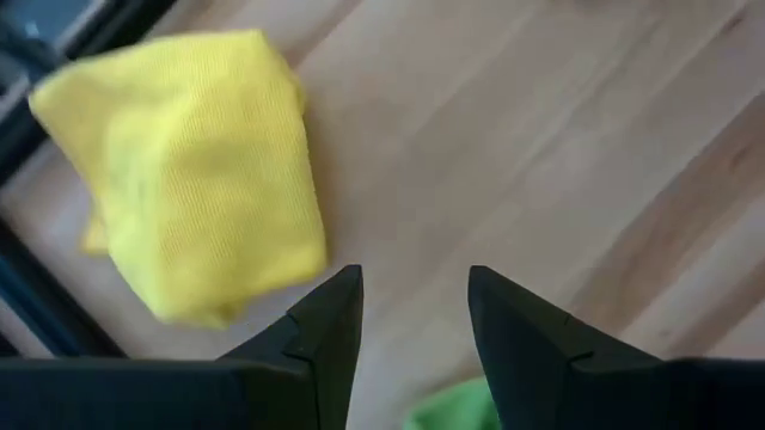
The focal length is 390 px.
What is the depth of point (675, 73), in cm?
23.8
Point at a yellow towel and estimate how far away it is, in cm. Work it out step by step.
Pixel: (169, 114)
Edge pixels: (144, 43), (244, 300)
Apparent span = sqrt((244 - 144)^2 + (300 - 43)^2) = 276 px
Actual span ≈ 16.4 cm
Depth = focal length * actual span / apparent span = 390 * 16.4 / 276 = 23.2 cm
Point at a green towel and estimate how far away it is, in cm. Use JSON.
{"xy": [458, 410], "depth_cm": 22.7}
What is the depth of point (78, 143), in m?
0.235
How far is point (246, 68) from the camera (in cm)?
21.5
